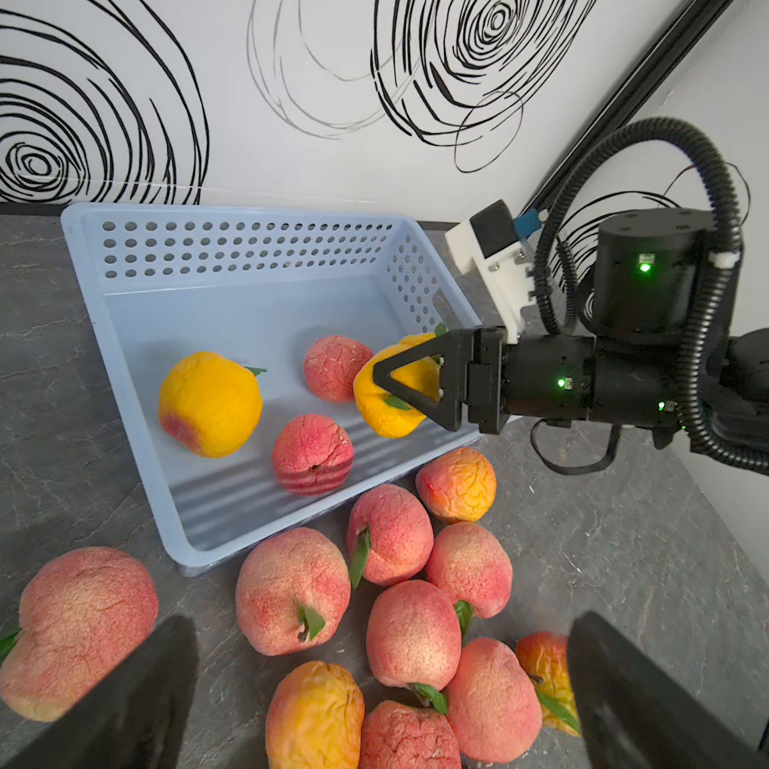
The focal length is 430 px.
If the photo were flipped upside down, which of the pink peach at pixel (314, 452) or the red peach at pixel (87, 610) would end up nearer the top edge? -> The red peach
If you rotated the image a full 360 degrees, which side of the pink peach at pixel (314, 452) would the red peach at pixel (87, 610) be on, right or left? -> Left
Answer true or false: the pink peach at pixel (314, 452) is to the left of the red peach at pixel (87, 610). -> False
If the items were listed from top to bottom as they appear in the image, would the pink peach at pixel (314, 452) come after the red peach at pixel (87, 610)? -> No
